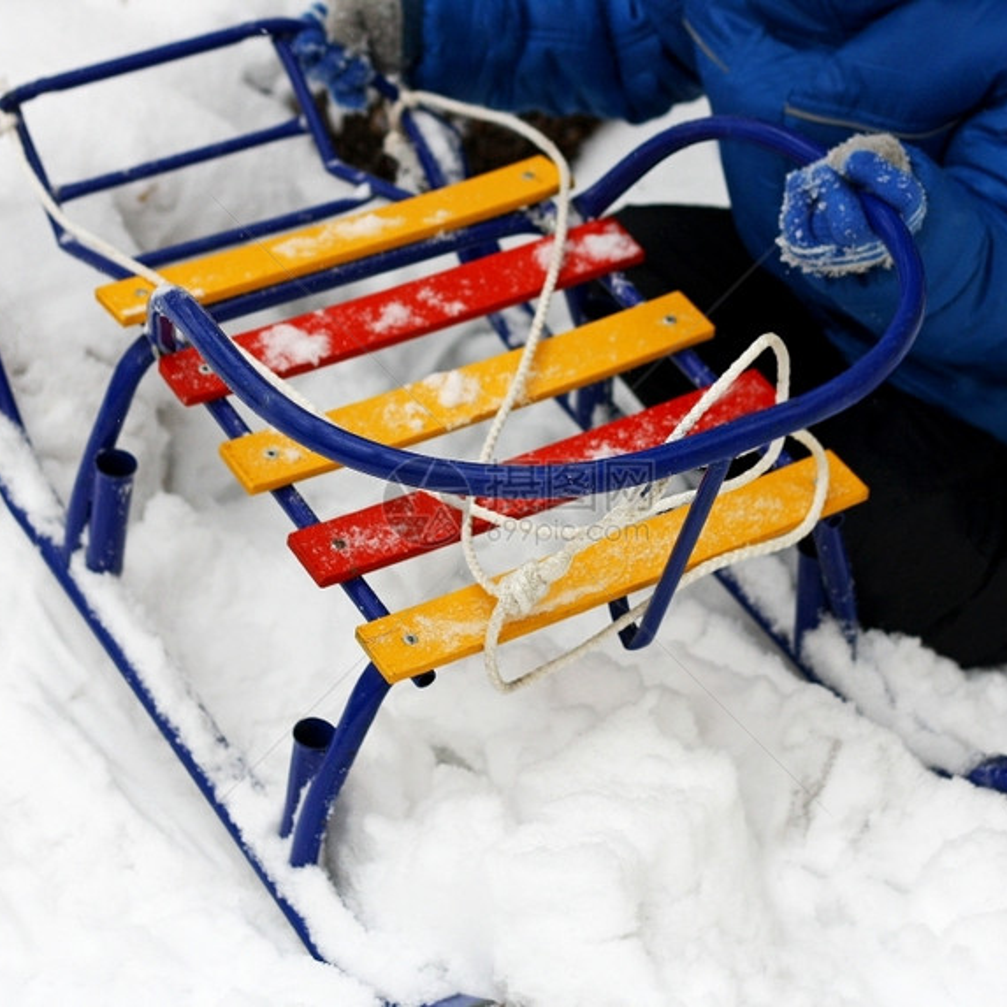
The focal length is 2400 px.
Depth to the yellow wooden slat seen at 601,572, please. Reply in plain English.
Close to 4.3 ft.
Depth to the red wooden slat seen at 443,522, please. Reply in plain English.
Close to 4.3 ft.
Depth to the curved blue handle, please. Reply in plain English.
Close to 3.7 ft.
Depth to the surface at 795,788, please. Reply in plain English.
Close to 4.6 ft.
